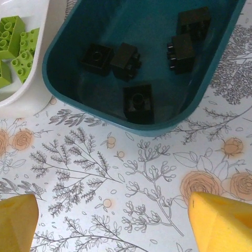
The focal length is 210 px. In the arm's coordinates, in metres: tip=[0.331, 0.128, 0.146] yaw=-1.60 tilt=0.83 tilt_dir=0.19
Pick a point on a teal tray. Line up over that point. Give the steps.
Teal tray: at (151, 37)
Where the gripper would land: (142, 203)
Offset right in the picture ~ 0.028 m
Offset up in the picture ~ 0.205 m
Picture right, in the arm's axes = (cos(yaw), sin(yaw)) = (cos(-1.60), sin(-1.60)) = (-0.029, -1.000)
Picture up, in the arm's axes = (-sin(yaw), cos(yaw)) = (1.000, -0.029)
Move = offset right * picture right + offset up * picture up = 0.028 * (-0.029, -1.000) + 0.205 * (1.000, -0.029) = (0.204, -0.034) m
Goal = tip + move = (0.331, 0.128) + (0.204, -0.034) = (0.535, 0.094) m
Distance to move = sqrt(0.204**2 + (-0.034)**2) = 0.207 m
Lined up before moving (within 0.02 m)? 0.207 >= 0.02, so no
